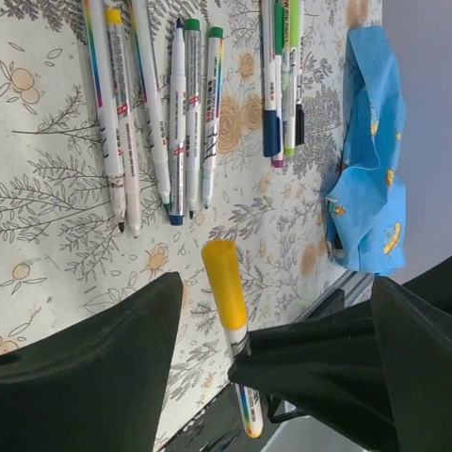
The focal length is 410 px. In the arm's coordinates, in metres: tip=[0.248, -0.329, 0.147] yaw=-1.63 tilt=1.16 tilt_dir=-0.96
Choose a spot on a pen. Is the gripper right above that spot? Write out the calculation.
Pen: pixel (114, 178)
Spot straight below the gripper: (54, 231)
Gap right in the picture: about 0.035 m
Gap up in the picture: about 0.025 m
Picture right, in the arm's axes = (cos(yaw), sin(yaw)) = (cos(-1.63), sin(-1.63)) = (-0.059, -0.998)
Picture up, in the arm's axes = (-sin(yaw), cos(yaw)) = (0.998, -0.059)
Move = gap right * picture right + gap up * picture up = 0.035 * (-0.059, -0.998) + 0.025 * (0.998, -0.059) = (0.023, -0.036) m
New position = tip + move = (0.248, -0.329) + (0.023, -0.036) = (0.271, -0.365) m
Length of the move = sqrt(0.023^2 + (-0.036)^2) = 0.043 m
Lined up (within 0.02 m)? 0.043 >= 0.02, so no
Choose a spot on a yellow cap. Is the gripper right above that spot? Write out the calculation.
Yellow cap: pixel (219, 251)
Spot straight below the gripper: (54, 231)
Gap right in the picture: about -0.015 m, ignoring height (the point only appears right of the landing spot because of the viewpoint)
Gap up in the picture: about 0.013 m, ignoring height (the point only appears below the landing spot because of the viewpoint)
Picture right, in the arm's axes = (cos(yaw), sin(yaw)) = (cos(-1.63), sin(-1.63)) = (-0.059, -0.998)
Picture up, in the arm's axes = (-sin(yaw), cos(yaw)) = (0.998, -0.059)
Move = gap right * picture right + gap up * picture up = -0.015 * (-0.059, -0.998) + 0.013 * (0.998, -0.059) = (0.014, 0.014) m
New position = tip + move = (0.248, -0.329) + (0.014, 0.014) = (0.262, -0.315) m
Length of the move = sqrt(0.014^2 + 0.014^2) = 0.01980 m
Lined up (within 0.02 m)? 0.01980 < 0.02, so yes
